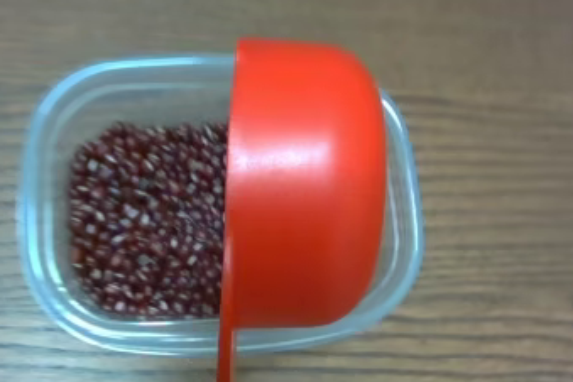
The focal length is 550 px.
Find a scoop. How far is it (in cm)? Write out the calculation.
Location: (305, 185)
Edge pixels: (223, 260), (372, 268)
Span in pixels = sqrt((372 - 223)^2 + (268 - 260)^2) = 149 px
Physical span: about 2.7 cm
Distance = focal length * physical span / span in pixels = 550 * 2.7 / 149 = 10.0 cm
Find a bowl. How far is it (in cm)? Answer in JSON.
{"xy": [169, 88], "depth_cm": 23.1}
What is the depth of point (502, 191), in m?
0.318
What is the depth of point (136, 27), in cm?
30.3
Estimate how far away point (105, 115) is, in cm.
23.6
